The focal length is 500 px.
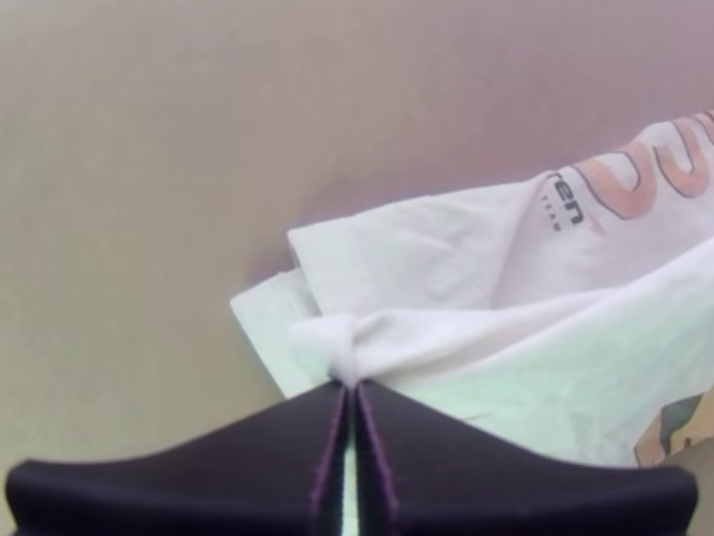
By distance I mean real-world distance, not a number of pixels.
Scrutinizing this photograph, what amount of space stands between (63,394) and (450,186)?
0.795 ft

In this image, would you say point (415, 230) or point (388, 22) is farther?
point (388, 22)

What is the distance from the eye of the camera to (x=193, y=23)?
259 mm

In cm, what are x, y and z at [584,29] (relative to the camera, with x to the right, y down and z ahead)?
(15.4, -16.0, 28.5)

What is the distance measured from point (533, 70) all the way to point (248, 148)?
17.7 cm

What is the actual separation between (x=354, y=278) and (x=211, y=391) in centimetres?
9.6

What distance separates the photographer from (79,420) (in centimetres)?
23.5

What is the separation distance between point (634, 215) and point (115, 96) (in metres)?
0.300

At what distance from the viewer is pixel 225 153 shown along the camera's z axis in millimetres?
255

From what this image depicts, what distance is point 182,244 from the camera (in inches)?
9.80

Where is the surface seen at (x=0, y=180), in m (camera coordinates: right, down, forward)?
(-0.212, -0.051, 0.240)

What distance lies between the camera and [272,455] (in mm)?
60

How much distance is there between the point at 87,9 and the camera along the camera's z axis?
253mm

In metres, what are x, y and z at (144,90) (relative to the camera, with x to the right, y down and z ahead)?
(-0.120, -0.100, 0.253)

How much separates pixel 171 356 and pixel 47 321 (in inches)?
3.04

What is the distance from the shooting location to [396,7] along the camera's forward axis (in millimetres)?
272

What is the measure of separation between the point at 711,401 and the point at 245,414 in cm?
26.2

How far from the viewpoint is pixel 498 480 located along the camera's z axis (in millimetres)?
49

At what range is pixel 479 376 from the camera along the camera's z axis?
140 millimetres
